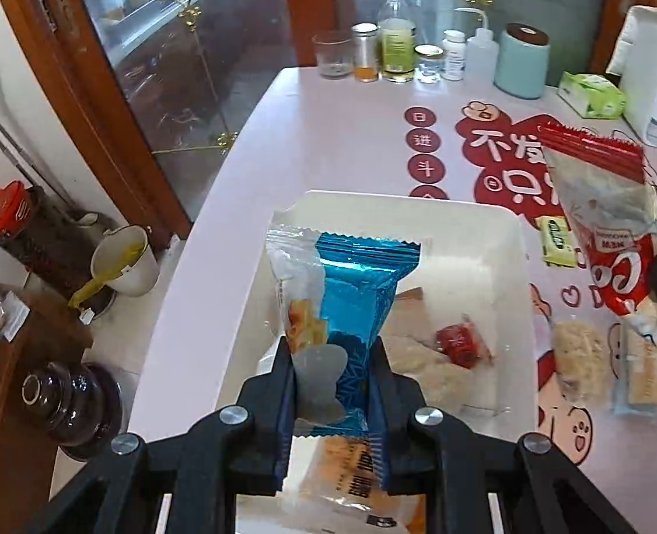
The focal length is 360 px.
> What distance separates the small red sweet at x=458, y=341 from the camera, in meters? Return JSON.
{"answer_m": 0.305}
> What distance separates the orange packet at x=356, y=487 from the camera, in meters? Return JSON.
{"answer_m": 0.234}
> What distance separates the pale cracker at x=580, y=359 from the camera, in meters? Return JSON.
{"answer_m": 0.282}
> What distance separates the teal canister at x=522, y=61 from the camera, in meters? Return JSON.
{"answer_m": 0.513}
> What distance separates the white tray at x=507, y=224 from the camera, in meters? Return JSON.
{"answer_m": 0.323}
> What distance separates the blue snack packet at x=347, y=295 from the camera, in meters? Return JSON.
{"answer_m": 0.116}
